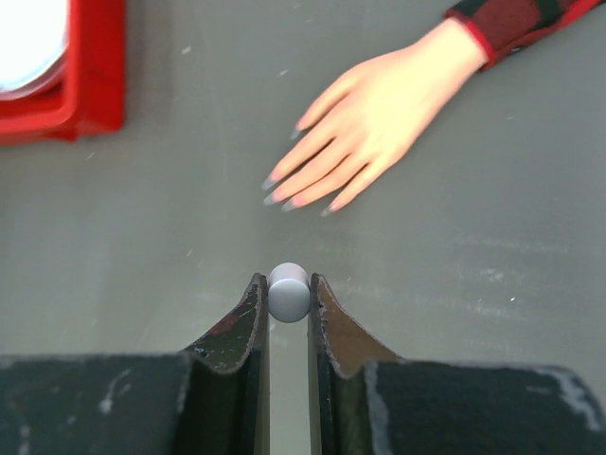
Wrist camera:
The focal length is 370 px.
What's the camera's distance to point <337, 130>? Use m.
It's 0.308m away.

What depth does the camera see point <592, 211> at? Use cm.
Somewhere near 27.9cm.

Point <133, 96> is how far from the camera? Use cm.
40.1cm.

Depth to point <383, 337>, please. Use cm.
It's roughly 31.7cm from the lens.

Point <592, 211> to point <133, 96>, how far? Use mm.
Close to 443mm.

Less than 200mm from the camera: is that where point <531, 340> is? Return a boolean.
false

